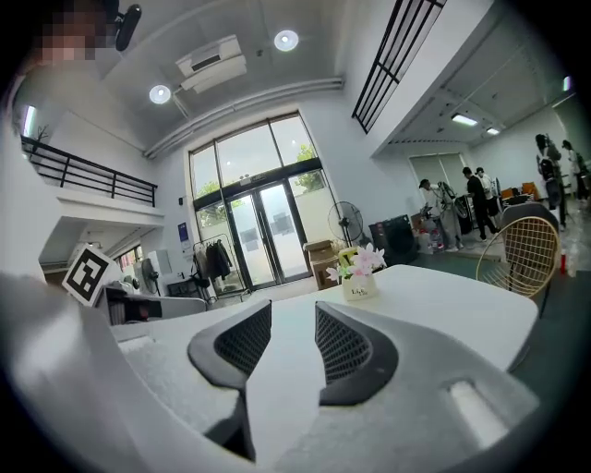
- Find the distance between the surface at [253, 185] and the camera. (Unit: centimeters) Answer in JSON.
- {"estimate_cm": 318.1}
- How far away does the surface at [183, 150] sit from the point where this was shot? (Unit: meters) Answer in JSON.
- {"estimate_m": 3.072}
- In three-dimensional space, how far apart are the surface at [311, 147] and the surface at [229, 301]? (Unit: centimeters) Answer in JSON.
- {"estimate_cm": 419.2}
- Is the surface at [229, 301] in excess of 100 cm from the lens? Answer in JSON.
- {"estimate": true}
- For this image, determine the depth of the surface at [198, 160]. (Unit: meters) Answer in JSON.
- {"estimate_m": 3.358}
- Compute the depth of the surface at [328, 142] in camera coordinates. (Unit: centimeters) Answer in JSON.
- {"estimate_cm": 289.5}
